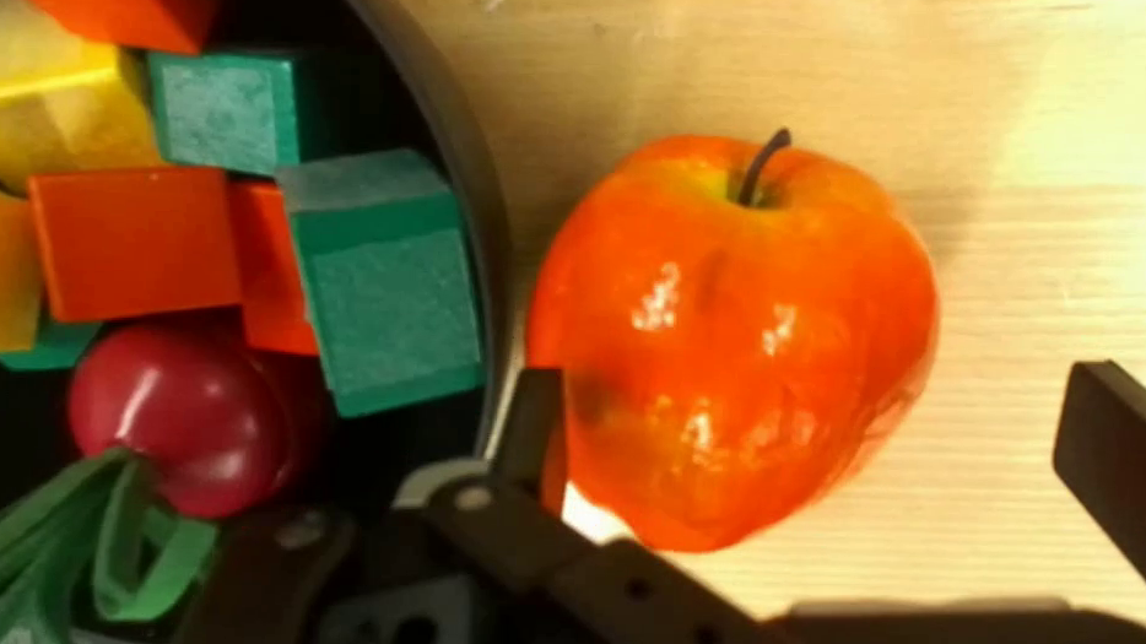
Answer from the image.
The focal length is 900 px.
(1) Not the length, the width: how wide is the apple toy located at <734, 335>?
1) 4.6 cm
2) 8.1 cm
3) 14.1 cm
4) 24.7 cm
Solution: 2
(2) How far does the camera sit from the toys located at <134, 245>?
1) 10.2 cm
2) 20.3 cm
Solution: 2
